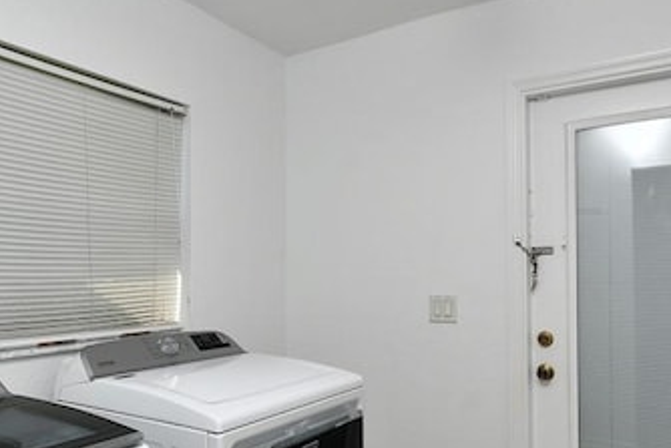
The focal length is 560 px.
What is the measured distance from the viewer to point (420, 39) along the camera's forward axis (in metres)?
2.62

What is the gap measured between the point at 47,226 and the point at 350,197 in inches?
53.7

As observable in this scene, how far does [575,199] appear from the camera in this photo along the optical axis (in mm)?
2282

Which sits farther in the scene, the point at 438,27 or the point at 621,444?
the point at 438,27

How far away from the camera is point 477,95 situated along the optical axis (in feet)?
8.10

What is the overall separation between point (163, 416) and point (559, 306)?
1.61 metres

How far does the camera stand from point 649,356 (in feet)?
6.89

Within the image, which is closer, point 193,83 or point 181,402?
point 181,402

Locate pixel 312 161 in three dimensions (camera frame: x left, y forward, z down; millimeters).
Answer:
(121, 2870, -303)

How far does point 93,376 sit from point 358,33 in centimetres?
194

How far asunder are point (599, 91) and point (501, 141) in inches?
15.7

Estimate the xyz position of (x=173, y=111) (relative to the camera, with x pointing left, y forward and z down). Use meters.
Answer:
(0.67, 2.35, -0.45)

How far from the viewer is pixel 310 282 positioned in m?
2.81

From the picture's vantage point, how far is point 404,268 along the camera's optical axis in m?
2.56

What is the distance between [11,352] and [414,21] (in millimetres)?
2104

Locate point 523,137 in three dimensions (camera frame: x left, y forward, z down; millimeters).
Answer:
(-759, 2352, -341)

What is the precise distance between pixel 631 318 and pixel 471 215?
28.7 inches

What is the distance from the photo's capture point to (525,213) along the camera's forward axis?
7.61ft

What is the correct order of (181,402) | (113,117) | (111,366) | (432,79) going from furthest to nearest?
(432,79) > (113,117) > (111,366) > (181,402)

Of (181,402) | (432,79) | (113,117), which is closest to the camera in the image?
(181,402)

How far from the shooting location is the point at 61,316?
1.86m

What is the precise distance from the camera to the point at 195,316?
231cm

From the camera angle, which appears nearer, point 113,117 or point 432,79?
point 113,117
